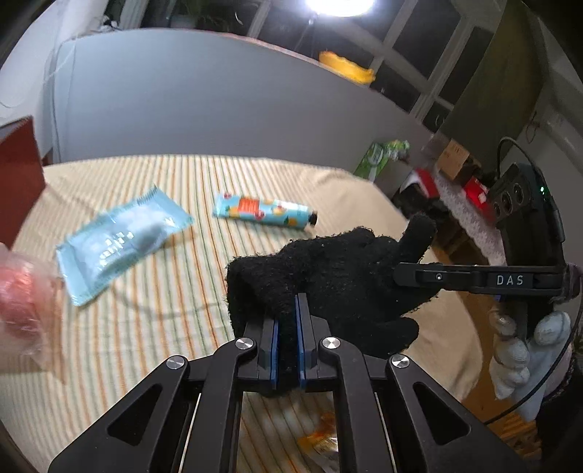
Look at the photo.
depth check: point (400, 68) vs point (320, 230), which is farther That would be point (400, 68).
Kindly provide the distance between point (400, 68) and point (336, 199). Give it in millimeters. About 1817 mm apart.
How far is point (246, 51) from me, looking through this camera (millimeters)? 419 mm or so.
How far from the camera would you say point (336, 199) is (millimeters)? Somewhere near 342 mm.
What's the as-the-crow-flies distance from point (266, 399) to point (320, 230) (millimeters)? I get 200 mm.
